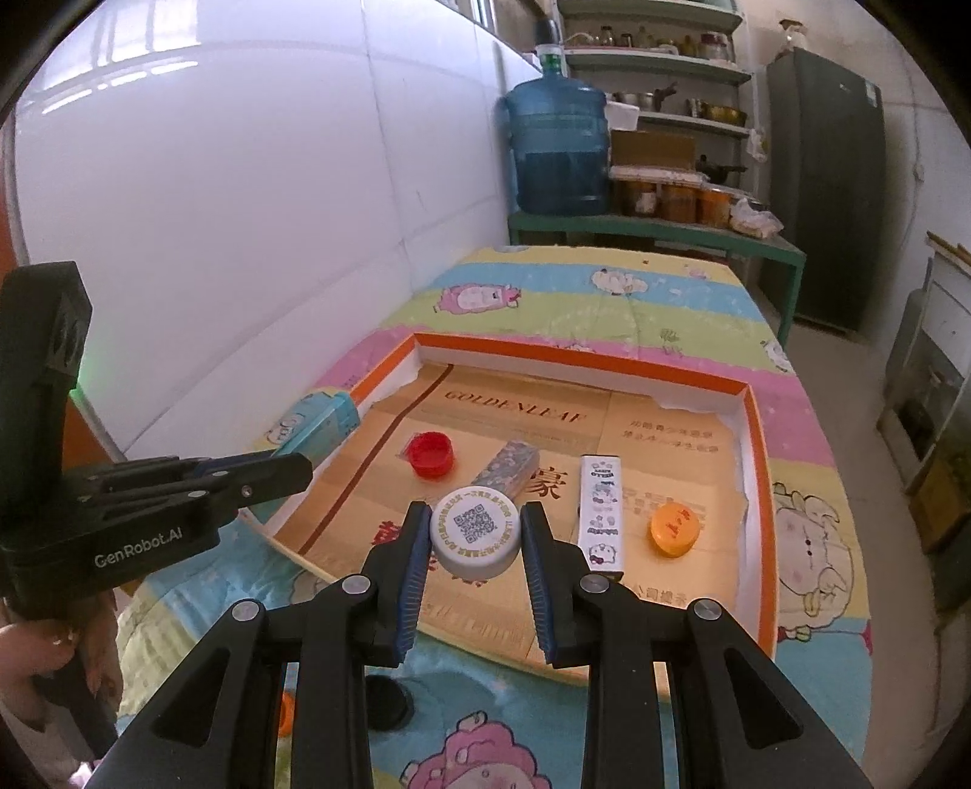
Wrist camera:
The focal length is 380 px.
For the orange cap seen at 674,531 versus the black cap seen at 380,703, closer to the camera is the black cap.
When the red cap seen at 432,453 and the cartoon-print cloth are compared by distance to the camera, the closer is the red cap.
The red cap seen at 432,453 has a width of 30 millimetres.
From the camera's viewpoint, the farther of the speckled grey bar and the QR code is the speckled grey bar.
